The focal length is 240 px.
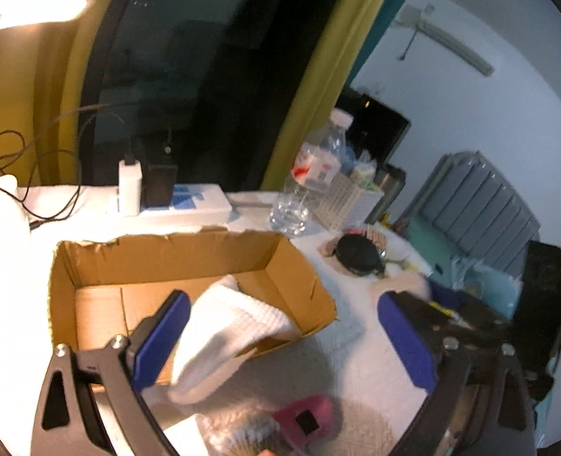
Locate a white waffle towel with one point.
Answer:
(223, 333)

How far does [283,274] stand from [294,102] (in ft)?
2.54

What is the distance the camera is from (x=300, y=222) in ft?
1.31

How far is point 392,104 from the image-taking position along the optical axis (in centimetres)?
167.0

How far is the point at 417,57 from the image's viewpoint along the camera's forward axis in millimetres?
1398

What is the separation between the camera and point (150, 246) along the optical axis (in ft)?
0.67

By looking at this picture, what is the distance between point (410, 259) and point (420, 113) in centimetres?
181.2

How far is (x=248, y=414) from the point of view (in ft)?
0.55

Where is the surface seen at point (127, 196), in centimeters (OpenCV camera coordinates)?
(-18.4, -3.8, 23.7)

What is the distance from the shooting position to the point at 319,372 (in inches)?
9.26

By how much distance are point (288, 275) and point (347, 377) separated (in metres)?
0.15

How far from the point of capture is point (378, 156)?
163.3cm

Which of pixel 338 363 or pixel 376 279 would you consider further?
pixel 376 279

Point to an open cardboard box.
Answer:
(292, 272)

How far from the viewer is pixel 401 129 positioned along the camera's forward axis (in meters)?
1.49

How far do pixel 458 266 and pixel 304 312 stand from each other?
1.99m

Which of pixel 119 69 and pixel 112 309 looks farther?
pixel 119 69

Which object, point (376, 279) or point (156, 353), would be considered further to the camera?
point (376, 279)

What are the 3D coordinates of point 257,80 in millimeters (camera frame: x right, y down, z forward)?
(-88, -561, 759)
